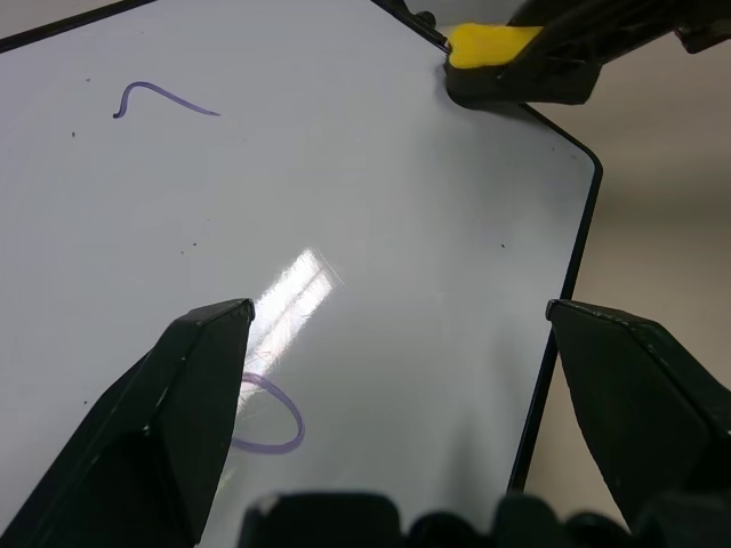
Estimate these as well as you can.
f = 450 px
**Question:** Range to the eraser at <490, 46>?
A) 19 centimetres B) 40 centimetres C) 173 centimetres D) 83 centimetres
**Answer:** A

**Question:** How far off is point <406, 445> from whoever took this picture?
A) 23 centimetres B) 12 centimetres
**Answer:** B

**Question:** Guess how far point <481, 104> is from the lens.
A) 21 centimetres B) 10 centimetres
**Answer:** A

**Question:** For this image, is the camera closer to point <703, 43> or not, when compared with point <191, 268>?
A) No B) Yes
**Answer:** A

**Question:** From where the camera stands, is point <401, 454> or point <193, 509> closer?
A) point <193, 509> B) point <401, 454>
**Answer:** A

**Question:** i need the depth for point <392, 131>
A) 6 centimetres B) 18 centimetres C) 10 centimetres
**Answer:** B

